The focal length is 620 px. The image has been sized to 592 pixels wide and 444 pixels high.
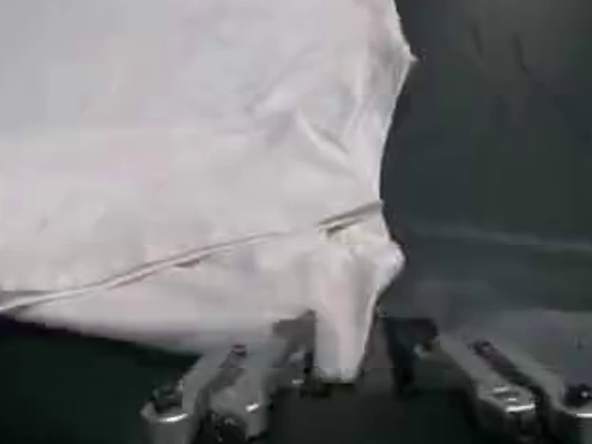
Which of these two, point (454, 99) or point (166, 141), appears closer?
point (166, 141)

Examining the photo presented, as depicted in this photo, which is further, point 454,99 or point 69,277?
point 454,99

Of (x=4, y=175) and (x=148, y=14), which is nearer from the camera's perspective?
(x=4, y=175)

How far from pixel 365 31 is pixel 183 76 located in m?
0.123

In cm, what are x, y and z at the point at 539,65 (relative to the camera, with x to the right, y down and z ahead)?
(16.3, -10.5, 40.0)

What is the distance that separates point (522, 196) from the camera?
12.75 inches

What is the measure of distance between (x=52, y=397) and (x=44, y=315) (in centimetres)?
3.3

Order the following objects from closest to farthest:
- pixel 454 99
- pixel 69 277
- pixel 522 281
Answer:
1. pixel 69 277
2. pixel 522 281
3. pixel 454 99

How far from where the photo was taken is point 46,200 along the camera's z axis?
0.846ft

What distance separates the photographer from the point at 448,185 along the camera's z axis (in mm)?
329

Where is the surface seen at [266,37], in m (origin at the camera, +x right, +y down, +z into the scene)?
(-0.018, -0.114, 0.376)

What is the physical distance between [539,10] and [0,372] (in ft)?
1.368

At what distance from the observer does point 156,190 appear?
0.261 meters

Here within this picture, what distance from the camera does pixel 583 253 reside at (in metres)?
0.299

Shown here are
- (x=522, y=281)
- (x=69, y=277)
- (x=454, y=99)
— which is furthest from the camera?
(x=454, y=99)

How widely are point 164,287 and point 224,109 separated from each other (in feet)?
0.349

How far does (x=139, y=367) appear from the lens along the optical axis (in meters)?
0.242

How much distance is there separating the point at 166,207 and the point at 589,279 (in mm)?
198

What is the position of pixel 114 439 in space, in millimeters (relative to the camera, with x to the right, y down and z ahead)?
(-68, 81, 241)

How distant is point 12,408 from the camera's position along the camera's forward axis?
0.819 feet

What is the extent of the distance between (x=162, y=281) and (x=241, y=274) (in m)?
0.030

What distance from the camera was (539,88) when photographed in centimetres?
38.5

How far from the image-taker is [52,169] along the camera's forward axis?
270 millimetres
